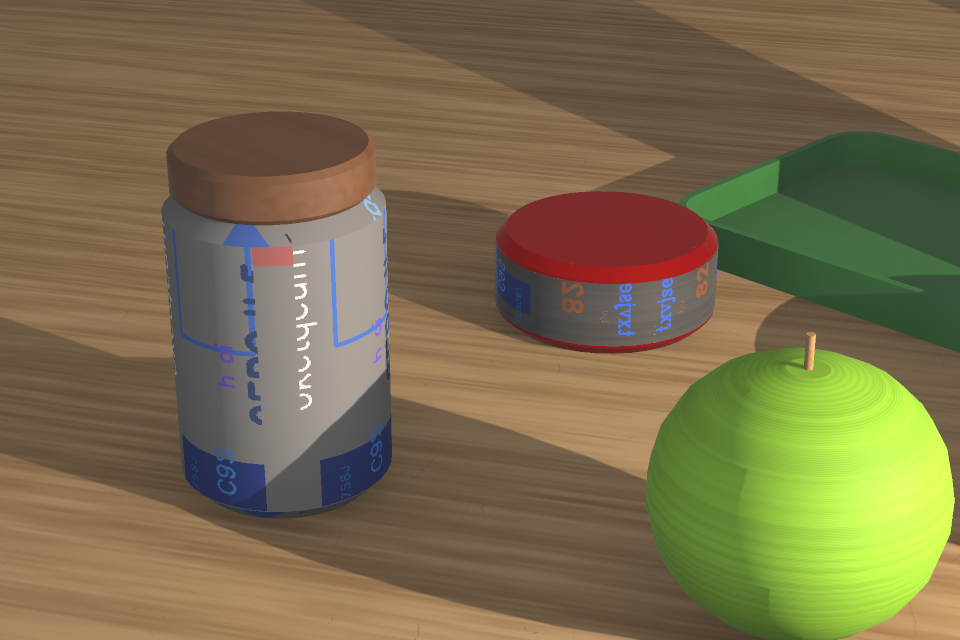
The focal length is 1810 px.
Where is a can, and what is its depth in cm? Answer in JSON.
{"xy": [605, 271], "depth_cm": 65.5}
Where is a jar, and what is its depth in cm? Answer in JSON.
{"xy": [279, 311], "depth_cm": 52.8}
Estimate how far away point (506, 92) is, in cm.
95.6
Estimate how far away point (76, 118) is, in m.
0.918
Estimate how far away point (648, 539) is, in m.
0.553
